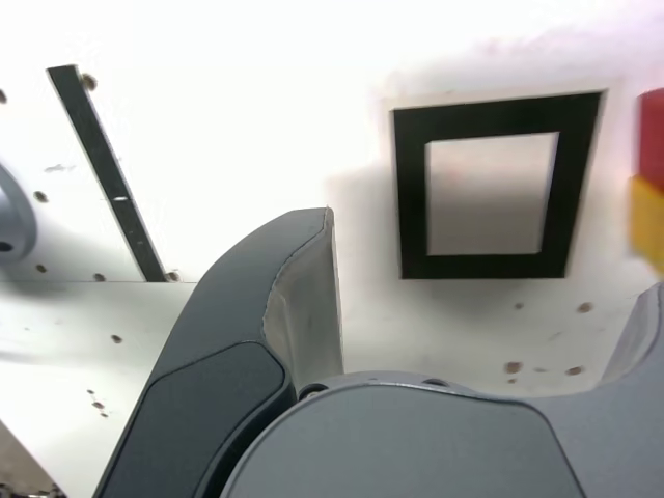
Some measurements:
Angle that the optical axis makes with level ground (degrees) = 56
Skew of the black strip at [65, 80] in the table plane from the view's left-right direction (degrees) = 81
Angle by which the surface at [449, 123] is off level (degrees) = 0
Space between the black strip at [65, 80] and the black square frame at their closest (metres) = 0.171
